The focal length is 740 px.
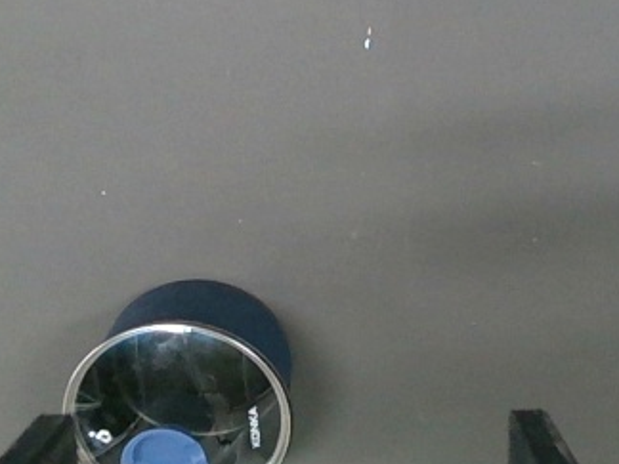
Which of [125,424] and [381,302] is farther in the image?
[381,302]

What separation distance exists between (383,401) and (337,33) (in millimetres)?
325

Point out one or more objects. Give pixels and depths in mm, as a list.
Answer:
- dark blue pot [184, 411]: 559 mm

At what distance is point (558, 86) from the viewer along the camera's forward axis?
21.90 inches

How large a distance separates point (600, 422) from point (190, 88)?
464 mm

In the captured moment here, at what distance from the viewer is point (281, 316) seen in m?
0.637

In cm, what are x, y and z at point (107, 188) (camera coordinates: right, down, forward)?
(-16.1, -3.6, 59.9)

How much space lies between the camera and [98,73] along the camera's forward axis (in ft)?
1.852

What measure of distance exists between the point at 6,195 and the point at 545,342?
0.466 metres

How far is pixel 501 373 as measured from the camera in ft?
2.137

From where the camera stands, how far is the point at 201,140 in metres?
0.582

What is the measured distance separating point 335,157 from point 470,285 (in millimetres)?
159

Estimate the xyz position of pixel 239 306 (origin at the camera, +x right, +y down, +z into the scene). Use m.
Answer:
(-0.055, 0.059, 0.600)

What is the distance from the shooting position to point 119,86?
56.8 cm

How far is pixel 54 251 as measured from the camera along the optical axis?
0.621m

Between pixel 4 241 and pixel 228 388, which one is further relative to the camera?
pixel 4 241

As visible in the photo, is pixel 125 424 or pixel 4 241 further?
pixel 4 241

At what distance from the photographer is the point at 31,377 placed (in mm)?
666
